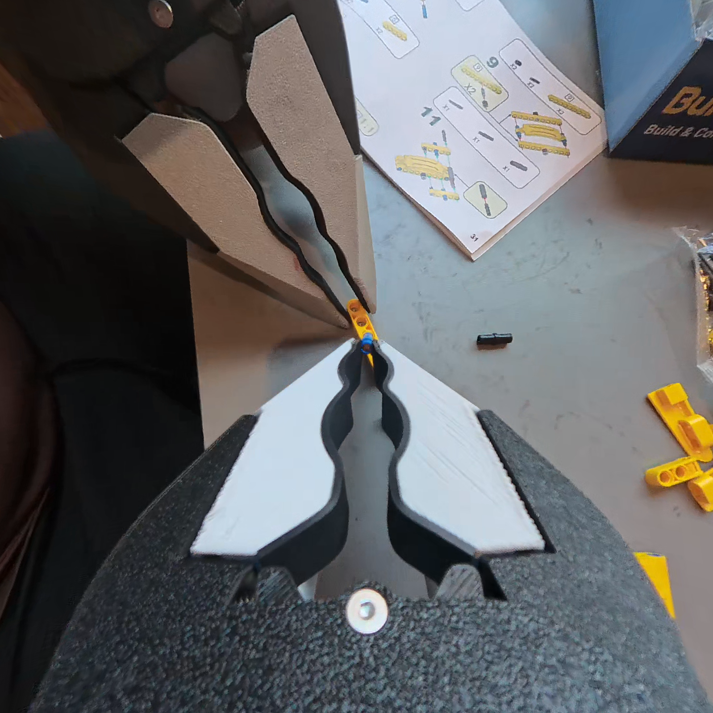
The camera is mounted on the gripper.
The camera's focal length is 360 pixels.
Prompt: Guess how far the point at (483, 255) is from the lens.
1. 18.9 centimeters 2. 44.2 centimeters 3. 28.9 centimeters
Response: 1. 18.9 centimeters

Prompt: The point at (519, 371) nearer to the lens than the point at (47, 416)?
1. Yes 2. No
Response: 1. Yes

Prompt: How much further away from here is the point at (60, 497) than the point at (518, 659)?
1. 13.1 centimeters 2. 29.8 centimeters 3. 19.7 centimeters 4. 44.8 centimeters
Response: 3. 19.7 centimeters

